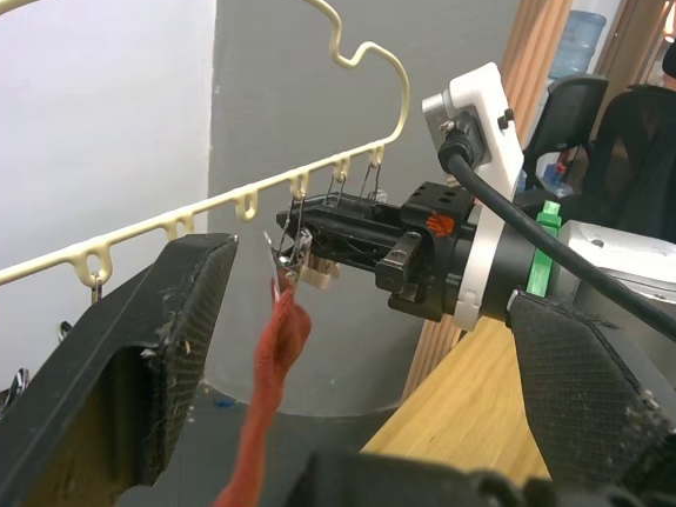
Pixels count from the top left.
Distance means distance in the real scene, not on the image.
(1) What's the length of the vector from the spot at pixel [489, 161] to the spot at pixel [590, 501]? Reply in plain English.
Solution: It comes to 6.1 inches.
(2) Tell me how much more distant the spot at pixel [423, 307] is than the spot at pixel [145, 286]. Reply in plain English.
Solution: The spot at pixel [423, 307] sits 5.4 inches further back.
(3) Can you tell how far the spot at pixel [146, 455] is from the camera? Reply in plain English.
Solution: It's 2.8 inches away.
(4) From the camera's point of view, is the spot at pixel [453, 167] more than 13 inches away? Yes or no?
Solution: no
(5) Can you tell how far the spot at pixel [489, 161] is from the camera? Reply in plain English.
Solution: Somewhere near 7.5 inches.
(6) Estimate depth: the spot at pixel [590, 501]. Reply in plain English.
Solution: Somewhere near 2.2 inches.
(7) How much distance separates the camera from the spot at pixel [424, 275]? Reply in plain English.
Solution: Close to 8.0 inches.
